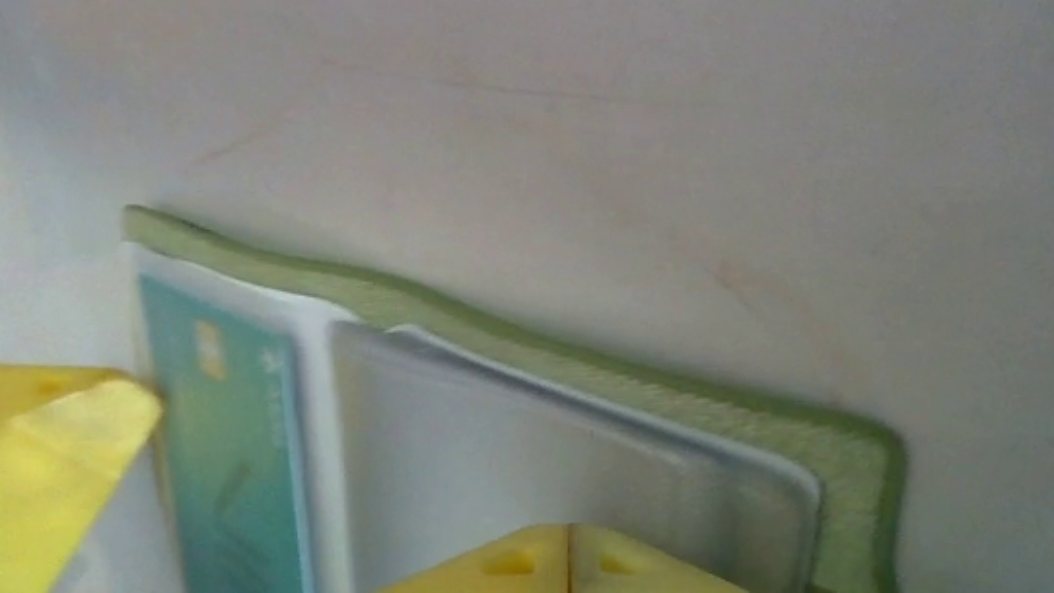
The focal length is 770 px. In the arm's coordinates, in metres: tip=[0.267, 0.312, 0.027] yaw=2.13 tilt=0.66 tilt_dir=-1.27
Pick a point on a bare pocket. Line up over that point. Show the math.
Bare pocket: pixel (543, 455)
Where the gripper would land: (624, 515)
Offset right in the picture ≈ -0.014 m
Offset up in the picture ≈ 0.004 m
Picture right, in the arm's axes = (cos(yaw), sin(yaw)) = (cos(2.13), sin(2.13)) = (-0.531, 0.848)
Picture up, in the arm's axes = (-sin(yaw), cos(yaw)) = (-0.848, -0.531)
Move = offset right × picture right + offset up × picture up = -0.014 × (-0.531, 0.848) + 0.004 × (-0.848, -0.531) = (0.004, -0.014) m
Goal = tip + move = (0.267, 0.312) + (0.004, -0.014) = (0.271, 0.298) m
Distance to move = √(0.004² + (-0.014)²) = 0.015 m
Lined up before moving (within 0.02 m)? 0.015 < 0.02, so yes
